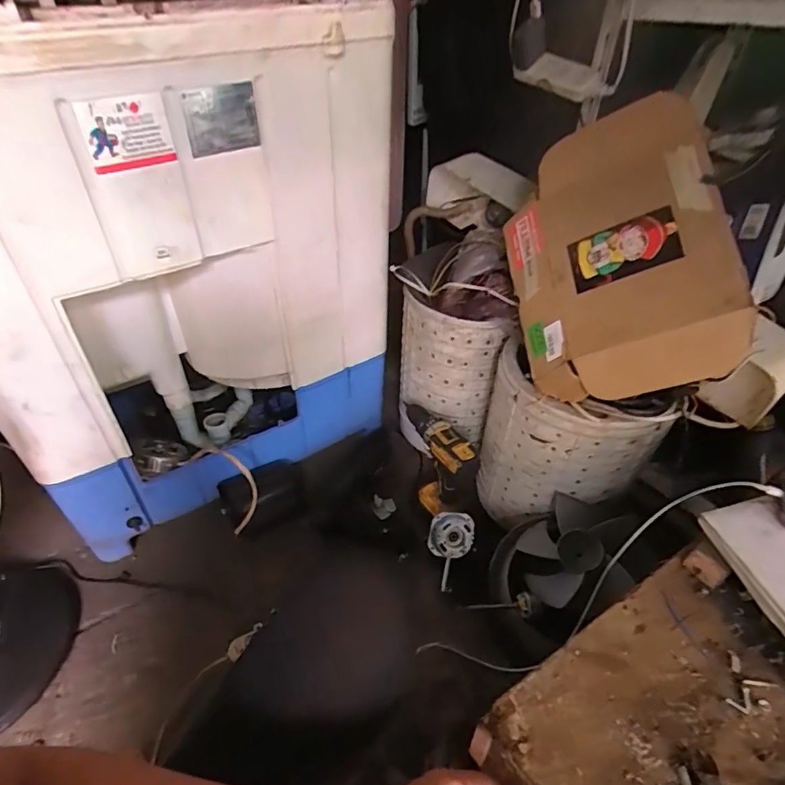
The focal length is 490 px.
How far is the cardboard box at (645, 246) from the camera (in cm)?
65.5
